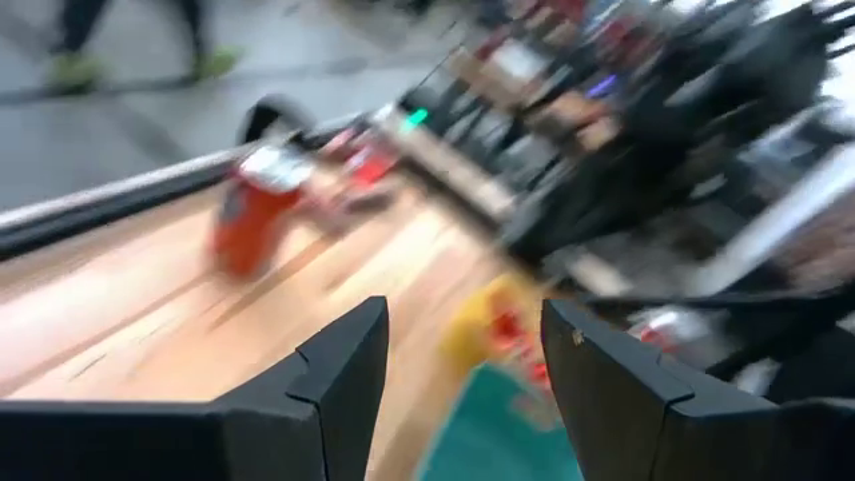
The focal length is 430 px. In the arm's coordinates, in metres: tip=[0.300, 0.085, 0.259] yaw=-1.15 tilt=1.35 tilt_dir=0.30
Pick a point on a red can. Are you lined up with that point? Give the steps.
Red can: pixel (271, 173)
Where the gripper would land, going straight down: below the picture
Error right in the picture ≈ -0.091 m
Error up in the picture ≈ 0.253 m
Picture right, in the arm's axes = (cos(yaw), sin(yaw)) = (cos(-1.15), sin(-1.15)) = (0.408, -0.913)
Picture up, in the arm's axes = (-sin(yaw), cos(yaw)) = (0.913, 0.408)
Move = error right × picture right + error up × picture up = -0.091 × (0.408, -0.913) + 0.253 × (0.913, 0.408) = (0.194, 0.186) m
Goal = tip + move = (0.300, 0.085) + (0.194, 0.186) = (0.494, 0.271) m
Length of the move = √(0.194² + 0.186²) = 0.269 m
Lined up (within 0.02 m)? 0.269 ≥ 0.02, so no
